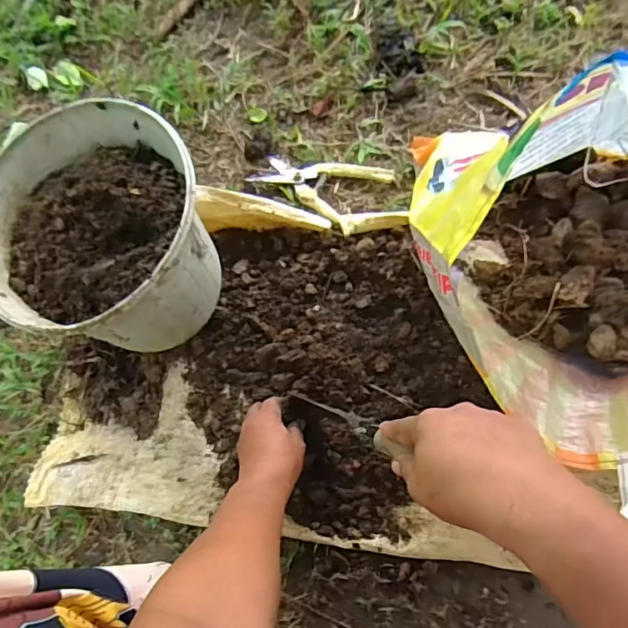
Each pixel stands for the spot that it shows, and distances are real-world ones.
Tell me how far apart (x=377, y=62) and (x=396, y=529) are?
1.939 feet

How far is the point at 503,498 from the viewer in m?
0.265

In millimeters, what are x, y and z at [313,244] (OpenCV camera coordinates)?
(-2, -78, 671)

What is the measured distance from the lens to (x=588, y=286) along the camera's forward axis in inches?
22.04

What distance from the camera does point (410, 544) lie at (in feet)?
1.759

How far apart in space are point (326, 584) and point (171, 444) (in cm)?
24.4

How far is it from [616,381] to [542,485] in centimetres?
34.9

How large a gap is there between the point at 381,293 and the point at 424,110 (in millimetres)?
255

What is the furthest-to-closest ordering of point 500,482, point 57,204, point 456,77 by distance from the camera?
point 456,77 → point 57,204 → point 500,482

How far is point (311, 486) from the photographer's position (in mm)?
559

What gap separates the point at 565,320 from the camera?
570 mm

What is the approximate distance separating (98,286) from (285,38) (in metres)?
0.499

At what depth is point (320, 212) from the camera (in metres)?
0.666

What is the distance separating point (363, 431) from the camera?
0.443 meters

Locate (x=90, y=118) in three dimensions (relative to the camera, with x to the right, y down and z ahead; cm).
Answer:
(-22.0, -18.2, 53.4)

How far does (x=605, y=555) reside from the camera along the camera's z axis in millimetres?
235

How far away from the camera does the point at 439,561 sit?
53.4 centimetres

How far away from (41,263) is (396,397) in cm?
39.0

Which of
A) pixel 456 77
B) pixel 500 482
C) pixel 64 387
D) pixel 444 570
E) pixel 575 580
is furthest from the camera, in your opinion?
pixel 456 77

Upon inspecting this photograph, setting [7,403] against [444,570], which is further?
[7,403]

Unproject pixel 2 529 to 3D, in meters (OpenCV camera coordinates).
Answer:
(-0.389, 0.271, 0.581)

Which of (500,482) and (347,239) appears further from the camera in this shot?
(347,239)

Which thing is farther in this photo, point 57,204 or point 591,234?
point 591,234
